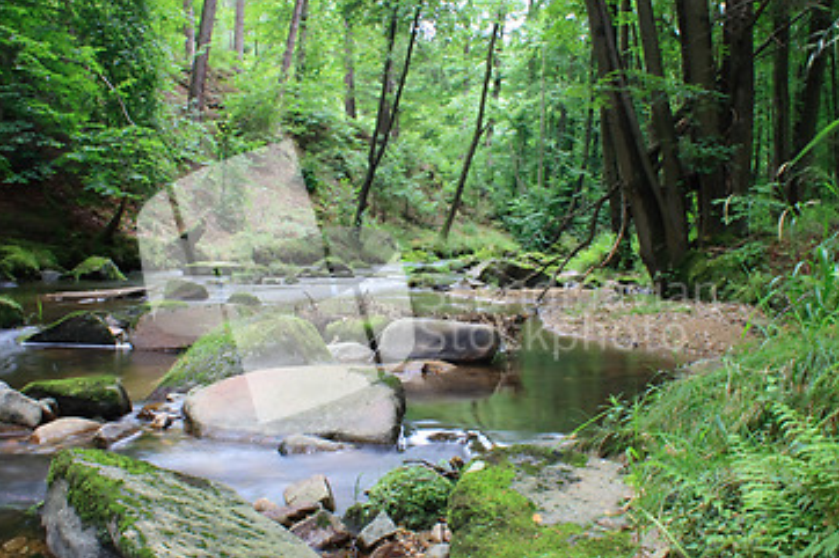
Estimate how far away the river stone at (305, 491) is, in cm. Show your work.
Edge pixels: (282, 493), (334, 499)
Physical size ≈ 28.6 cm
Size in the image = √((334 - 282)² + (499 - 493)²) = 52 px
Focal length ≈ 620 px
Distance from the camera = focal length × physical size / size in the image = 620 × 28.6 / 52 = 341.0 cm
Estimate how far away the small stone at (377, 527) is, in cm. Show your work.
Edge pixels: (360, 547), (391, 518)
Physical size ≈ 19.6 cm
Size in the image = √((391 - 360)² + (547 - 518)²) = 42 px
Distance from the camera = focal length × physical size / size in the image = 620 × 19.6 / 42 = 289.3 cm
